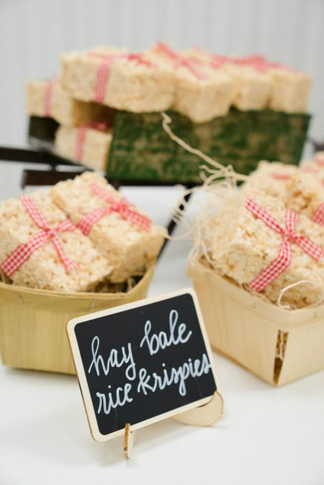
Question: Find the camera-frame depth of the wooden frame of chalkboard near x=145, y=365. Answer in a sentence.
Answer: Relative to the camera, the wooden frame of chalkboard near x=145, y=365 sits at a depth of 21.6 inches.

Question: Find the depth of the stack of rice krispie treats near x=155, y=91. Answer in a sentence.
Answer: Relative to the camera, the stack of rice krispie treats near x=155, y=91 sits at a depth of 29.6 inches.

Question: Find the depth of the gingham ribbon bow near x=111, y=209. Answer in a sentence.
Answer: Relative to the camera, the gingham ribbon bow near x=111, y=209 sits at a depth of 25.3 inches.

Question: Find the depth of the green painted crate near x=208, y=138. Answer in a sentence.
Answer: Relative to the camera, the green painted crate near x=208, y=138 sits at a depth of 31.9 inches.

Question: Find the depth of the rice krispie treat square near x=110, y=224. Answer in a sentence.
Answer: Relative to the camera, the rice krispie treat square near x=110, y=224 sits at a depth of 24.9 inches.

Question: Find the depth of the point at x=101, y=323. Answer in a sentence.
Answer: Relative to the camera, the point at x=101, y=323 sits at a depth of 21.2 inches.

